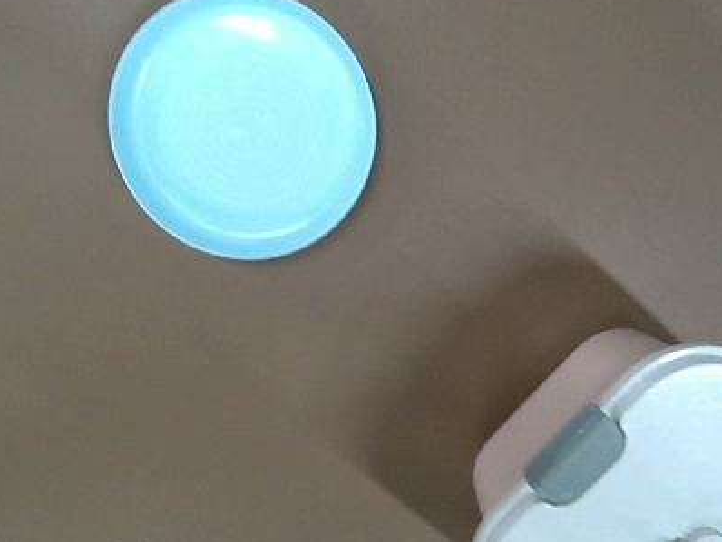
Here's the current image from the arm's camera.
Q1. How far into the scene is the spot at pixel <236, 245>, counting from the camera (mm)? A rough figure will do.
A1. 534 mm.

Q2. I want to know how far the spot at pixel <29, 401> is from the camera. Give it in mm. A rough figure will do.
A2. 563 mm.

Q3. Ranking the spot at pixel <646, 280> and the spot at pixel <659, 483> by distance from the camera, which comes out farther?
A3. The spot at pixel <646, 280>.

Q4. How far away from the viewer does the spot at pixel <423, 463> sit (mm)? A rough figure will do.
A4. 585 mm.

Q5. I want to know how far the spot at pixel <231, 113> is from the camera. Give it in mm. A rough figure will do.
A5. 520 mm.

